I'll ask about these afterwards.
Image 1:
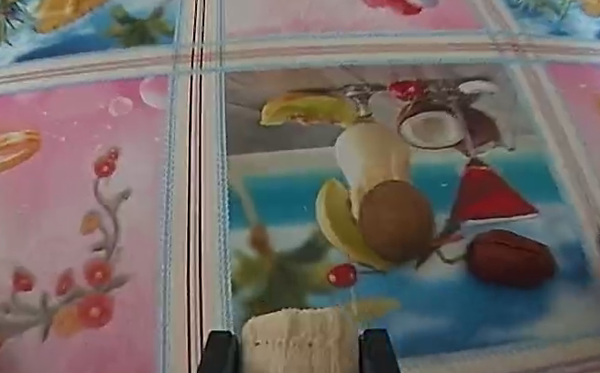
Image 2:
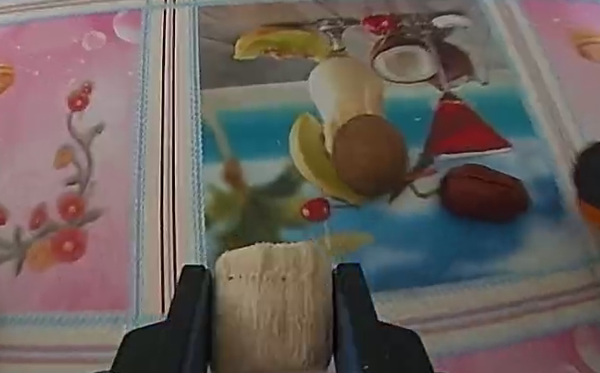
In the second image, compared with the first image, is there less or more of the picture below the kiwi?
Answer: more
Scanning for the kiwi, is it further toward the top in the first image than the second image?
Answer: no
